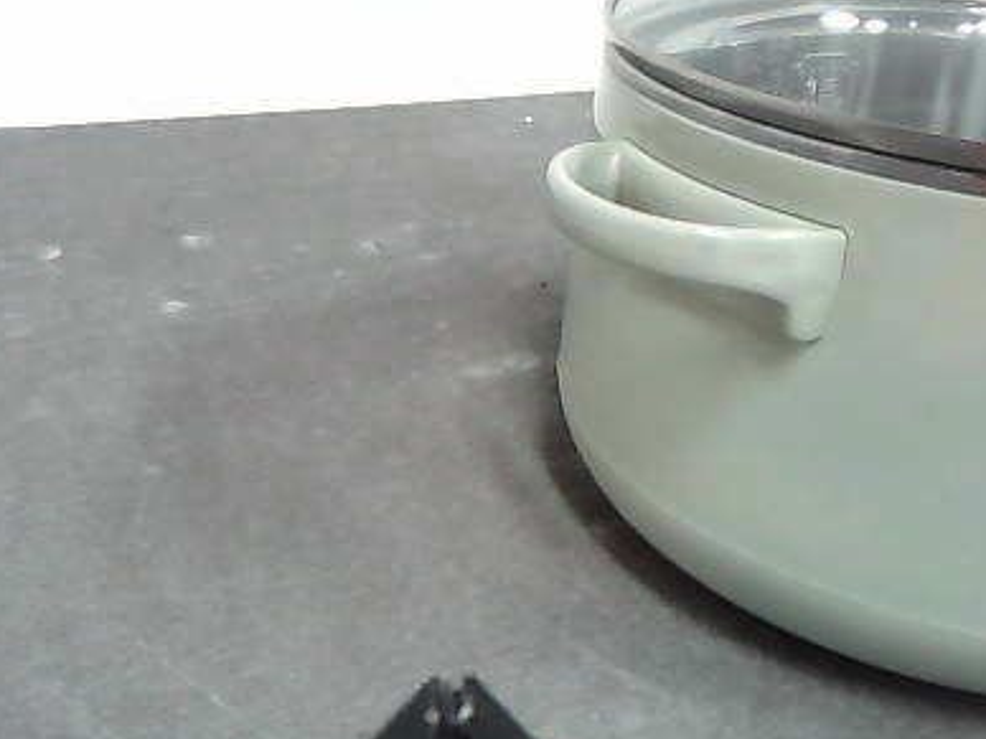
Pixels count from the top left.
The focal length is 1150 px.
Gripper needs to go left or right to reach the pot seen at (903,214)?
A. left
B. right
B.
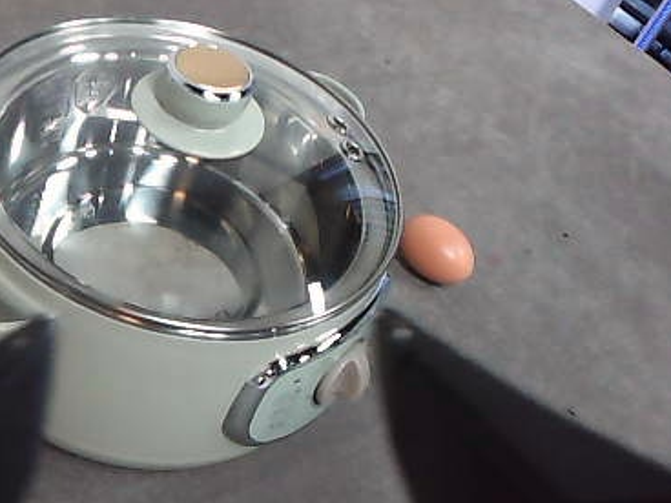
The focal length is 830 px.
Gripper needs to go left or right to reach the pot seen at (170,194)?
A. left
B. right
A.
